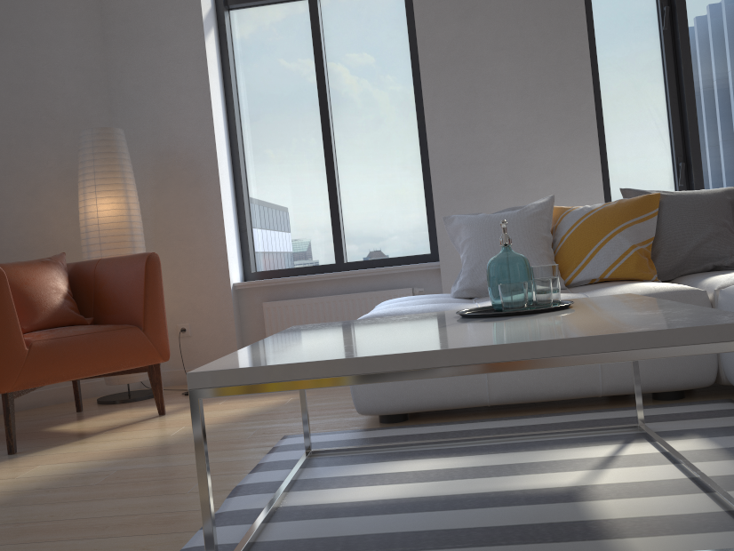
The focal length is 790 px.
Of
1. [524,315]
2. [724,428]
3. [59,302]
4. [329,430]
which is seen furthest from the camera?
[59,302]

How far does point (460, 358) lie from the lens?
147cm

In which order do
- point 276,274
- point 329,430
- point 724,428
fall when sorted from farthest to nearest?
point 276,274 → point 329,430 → point 724,428

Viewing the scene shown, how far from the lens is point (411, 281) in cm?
493

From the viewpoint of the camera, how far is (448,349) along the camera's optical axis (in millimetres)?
1476

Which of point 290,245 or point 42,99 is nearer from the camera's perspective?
point 42,99

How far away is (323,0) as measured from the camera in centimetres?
527

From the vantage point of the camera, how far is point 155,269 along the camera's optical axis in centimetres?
380

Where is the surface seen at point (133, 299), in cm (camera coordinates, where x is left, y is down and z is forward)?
(112, 11, 377)

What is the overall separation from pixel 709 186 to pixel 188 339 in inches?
136

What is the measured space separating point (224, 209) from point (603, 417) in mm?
2924

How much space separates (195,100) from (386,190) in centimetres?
135

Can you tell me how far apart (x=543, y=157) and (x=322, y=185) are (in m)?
1.48

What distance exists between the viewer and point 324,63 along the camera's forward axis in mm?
5199

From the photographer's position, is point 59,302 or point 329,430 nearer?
point 329,430

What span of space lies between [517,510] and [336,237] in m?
3.46

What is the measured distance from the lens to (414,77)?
5.09 metres

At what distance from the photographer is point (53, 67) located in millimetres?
4735

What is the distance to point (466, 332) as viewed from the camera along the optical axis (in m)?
1.75

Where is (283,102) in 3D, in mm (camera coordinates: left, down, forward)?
(567, -1166, 5309)

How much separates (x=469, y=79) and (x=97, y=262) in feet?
7.83

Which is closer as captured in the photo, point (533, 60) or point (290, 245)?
point (533, 60)

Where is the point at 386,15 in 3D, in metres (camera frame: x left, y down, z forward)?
(-0.13, -1.72, 5.23)
